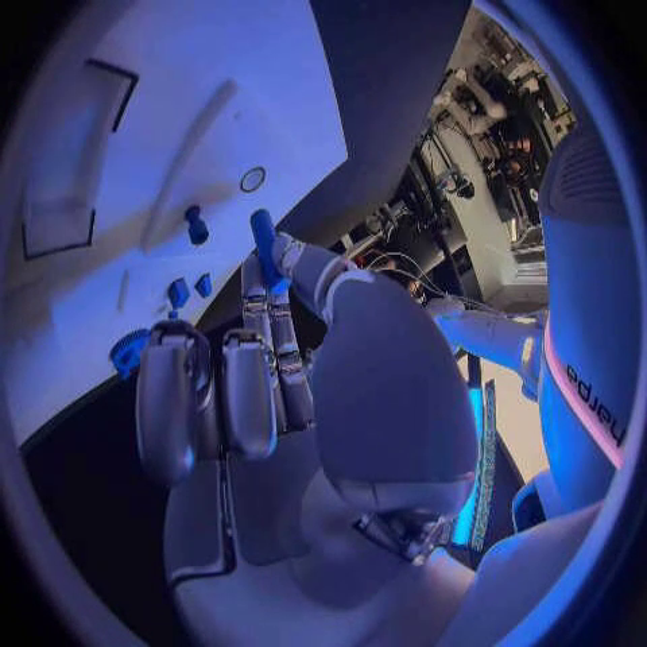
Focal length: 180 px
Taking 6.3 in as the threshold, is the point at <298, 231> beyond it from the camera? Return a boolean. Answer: true
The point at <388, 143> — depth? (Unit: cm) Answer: 20.5
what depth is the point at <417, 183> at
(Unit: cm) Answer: 44.8
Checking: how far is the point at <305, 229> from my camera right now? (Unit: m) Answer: 0.330
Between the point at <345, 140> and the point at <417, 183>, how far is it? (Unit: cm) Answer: 44.4
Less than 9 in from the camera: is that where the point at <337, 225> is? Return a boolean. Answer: false
